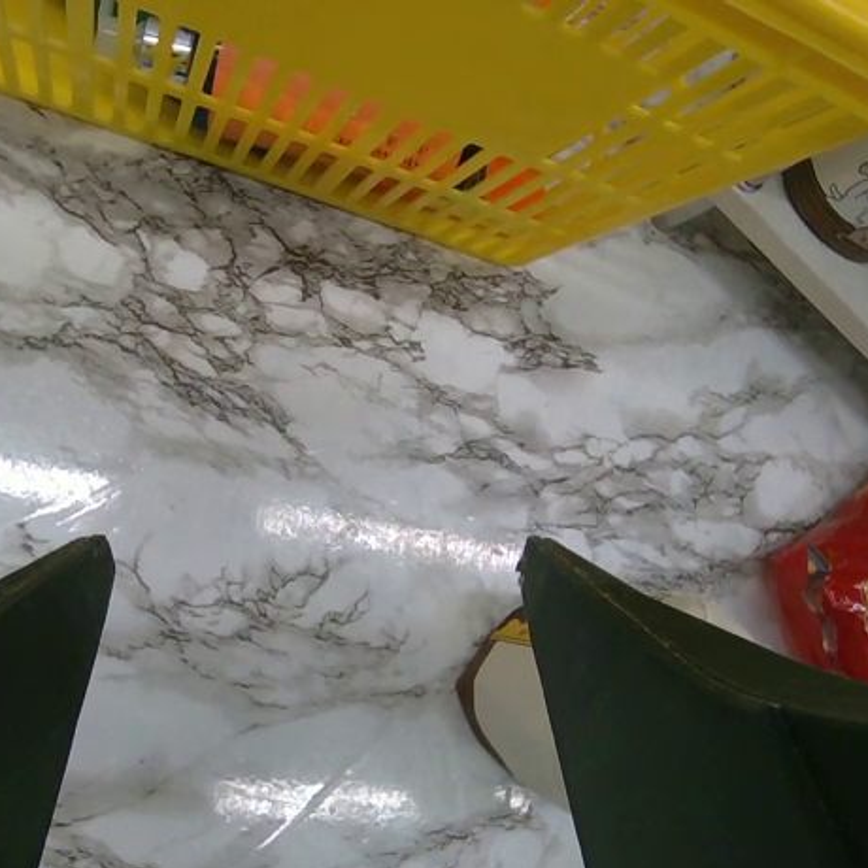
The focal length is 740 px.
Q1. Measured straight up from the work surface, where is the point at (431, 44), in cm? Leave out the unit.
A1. 15.5

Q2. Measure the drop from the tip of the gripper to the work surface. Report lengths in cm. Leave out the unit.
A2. 21.7

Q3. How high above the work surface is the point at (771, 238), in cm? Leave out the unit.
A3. 6.0

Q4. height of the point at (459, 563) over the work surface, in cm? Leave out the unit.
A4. 0.0

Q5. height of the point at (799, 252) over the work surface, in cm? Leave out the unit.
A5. 6.4

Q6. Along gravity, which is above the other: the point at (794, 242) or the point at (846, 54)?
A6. point at (846, 54)

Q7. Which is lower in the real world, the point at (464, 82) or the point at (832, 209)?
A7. point at (832, 209)

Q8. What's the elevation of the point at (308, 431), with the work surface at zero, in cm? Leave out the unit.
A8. 0.0

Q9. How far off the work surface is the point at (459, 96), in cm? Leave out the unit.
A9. 13.6

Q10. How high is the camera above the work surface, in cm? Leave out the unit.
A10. 35.9

